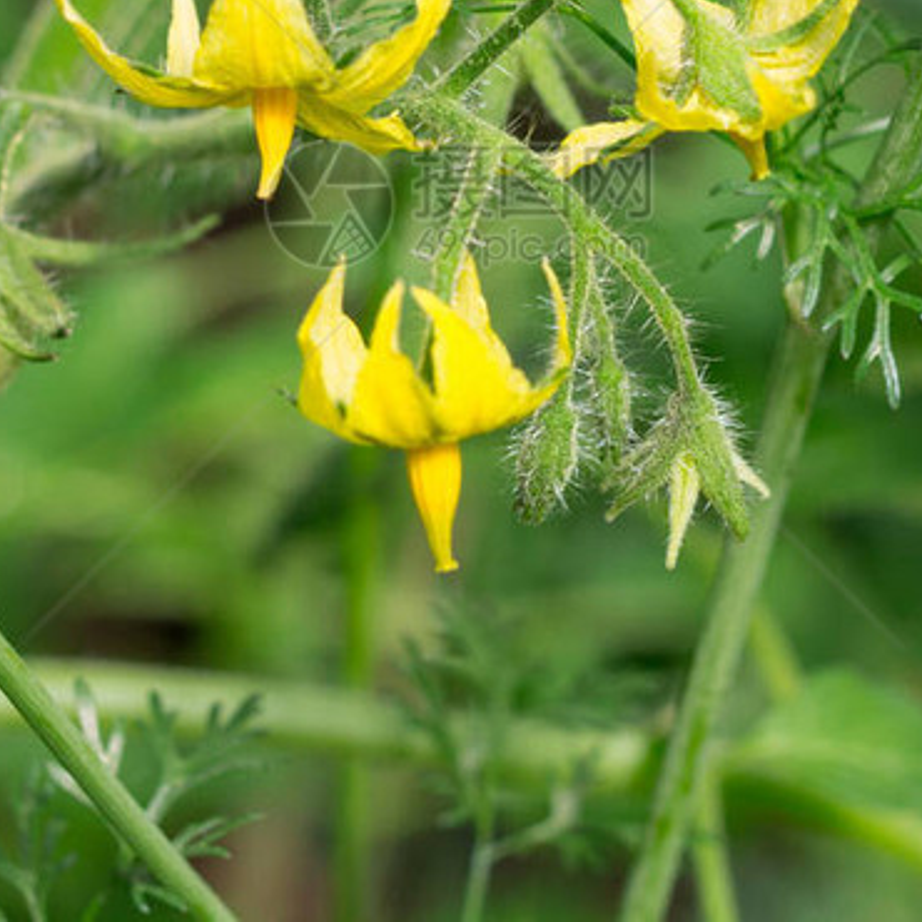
**Question:** Estimate the true distance between the yellow tomato flower seen at (270, 51) and the spot at pixel (796, 18).
**Answer:** 1.2 inches.

**Question:** Estimate the true distance between the spot at pixel (203, 56) and the spot at pixel (666, 21).
**Answer:** 1.0 inches.

**Question:** How far from the camera would you say the yellow tomato flower seen at (270, 51) is?
**Answer:** 6.8 inches.

**Question:** The spot at pixel (796, 18) is how far from the camera?
**Answer:** 7.1 inches.

**Question:** What's the camera depth reading for the spot at pixel (666, 21)?
**Answer:** 7.0 inches.

